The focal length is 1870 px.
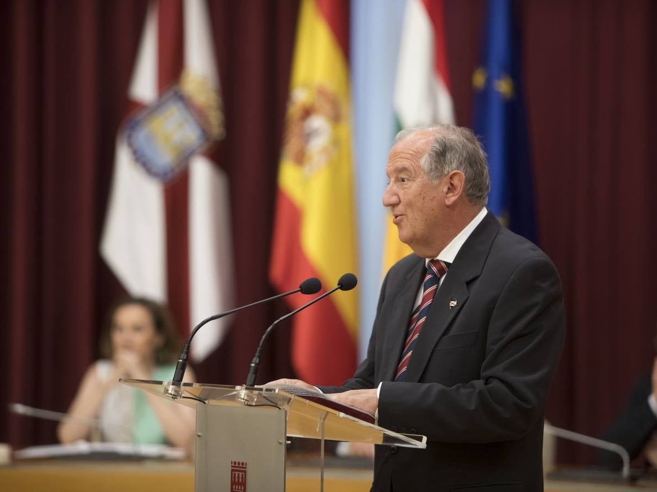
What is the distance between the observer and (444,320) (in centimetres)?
501

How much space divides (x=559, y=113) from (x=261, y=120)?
75.4 inches

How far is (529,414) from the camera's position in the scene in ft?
15.3

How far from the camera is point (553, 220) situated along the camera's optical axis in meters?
11.6

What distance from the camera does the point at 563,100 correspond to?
11.6m

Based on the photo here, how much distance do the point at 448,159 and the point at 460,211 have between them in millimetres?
157

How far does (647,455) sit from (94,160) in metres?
4.42

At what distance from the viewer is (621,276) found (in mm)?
11392

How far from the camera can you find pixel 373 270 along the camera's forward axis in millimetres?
11666

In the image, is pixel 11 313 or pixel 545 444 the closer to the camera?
pixel 545 444

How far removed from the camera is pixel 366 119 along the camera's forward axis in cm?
1181

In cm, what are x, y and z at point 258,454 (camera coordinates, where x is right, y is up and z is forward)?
(-16, -47, 423)

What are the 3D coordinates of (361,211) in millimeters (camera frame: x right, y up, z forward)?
(207, 218, 11720)

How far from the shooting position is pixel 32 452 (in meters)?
8.84

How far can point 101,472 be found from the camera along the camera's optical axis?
790 cm

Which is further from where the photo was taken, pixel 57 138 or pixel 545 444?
pixel 57 138

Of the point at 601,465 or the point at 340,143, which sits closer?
the point at 601,465

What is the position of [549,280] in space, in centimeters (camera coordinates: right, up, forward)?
(58, -9, 489)

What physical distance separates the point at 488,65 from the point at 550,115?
2.35 feet

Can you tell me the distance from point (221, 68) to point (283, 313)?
166 centimetres

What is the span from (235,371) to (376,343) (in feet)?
21.6
